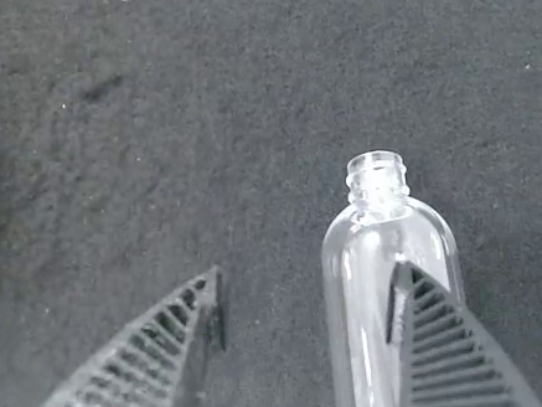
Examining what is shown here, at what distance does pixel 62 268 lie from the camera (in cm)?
20.9

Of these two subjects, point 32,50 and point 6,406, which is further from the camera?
point 32,50

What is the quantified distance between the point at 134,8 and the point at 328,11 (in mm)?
84

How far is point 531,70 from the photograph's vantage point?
215 mm

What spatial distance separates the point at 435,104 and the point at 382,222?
7.8 centimetres

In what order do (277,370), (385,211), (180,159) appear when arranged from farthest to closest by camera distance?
(180,159), (277,370), (385,211)

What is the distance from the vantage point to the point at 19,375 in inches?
7.77

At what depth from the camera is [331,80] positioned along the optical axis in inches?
8.80

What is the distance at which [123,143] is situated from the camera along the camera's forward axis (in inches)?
8.82

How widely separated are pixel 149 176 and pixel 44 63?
0.073 meters

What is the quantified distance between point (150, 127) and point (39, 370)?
0.099 metres

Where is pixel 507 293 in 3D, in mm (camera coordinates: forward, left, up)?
(189, -80, -30)

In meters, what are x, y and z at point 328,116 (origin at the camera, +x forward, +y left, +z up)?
(0.218, -0.022, 0.034)

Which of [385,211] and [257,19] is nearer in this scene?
[385,211]

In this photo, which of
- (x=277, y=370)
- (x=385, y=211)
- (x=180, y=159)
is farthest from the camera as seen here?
(x=180, y=159)

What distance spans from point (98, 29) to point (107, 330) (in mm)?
129

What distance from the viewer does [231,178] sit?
214mm

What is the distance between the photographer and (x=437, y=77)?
219mm

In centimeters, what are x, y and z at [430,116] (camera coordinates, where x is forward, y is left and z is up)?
(21.4, -6.1, 3.3)

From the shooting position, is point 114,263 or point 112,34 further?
point 112,34

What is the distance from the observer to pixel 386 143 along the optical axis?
0.212 metres

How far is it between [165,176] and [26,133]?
0.063 metres

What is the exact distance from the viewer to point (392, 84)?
0.220 m
